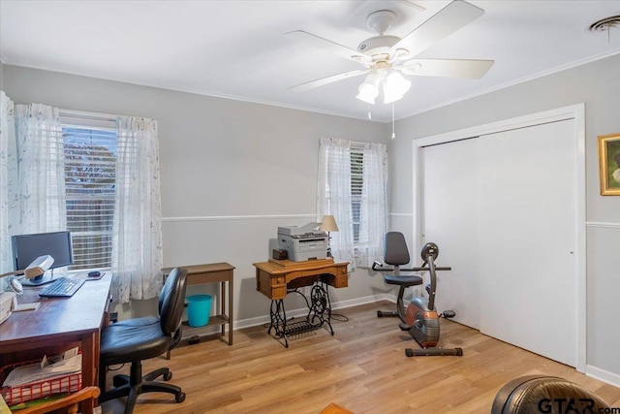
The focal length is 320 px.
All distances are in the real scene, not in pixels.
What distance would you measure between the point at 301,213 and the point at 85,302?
240 centimetres

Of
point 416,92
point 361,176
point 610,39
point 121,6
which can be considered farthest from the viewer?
point 361,176

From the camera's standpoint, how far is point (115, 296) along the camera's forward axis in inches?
115

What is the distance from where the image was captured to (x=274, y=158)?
3795mm

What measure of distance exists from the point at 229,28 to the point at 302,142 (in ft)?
6.34

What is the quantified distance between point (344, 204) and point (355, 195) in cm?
25

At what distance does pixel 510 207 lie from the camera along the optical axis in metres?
3.18

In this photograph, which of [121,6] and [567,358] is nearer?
[121,6]

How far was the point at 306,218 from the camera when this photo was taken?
4016 millimetres

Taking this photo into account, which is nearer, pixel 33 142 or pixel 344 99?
pixel 33 142

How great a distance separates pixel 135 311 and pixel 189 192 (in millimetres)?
1246

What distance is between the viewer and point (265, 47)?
239 centimetres

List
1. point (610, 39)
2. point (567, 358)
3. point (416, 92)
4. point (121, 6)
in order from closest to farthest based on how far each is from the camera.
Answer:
point (121, 6), point (610, 39), point (567, 358), point (416, 92)

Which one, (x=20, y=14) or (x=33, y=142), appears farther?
(x=33, y=142)

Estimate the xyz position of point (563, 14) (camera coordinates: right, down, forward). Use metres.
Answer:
(1.54, -1.17, 1.97)

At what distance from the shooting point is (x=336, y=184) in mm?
4141

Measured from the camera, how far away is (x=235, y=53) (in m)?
2.51

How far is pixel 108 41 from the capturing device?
231cm

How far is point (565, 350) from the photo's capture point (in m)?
2.78

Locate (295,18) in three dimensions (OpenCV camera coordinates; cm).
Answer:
(-9, -118, 202)

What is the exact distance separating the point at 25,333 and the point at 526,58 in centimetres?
374

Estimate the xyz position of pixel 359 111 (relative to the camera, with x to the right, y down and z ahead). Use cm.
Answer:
(64, -122, 412)

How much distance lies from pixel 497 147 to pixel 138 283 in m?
3.74
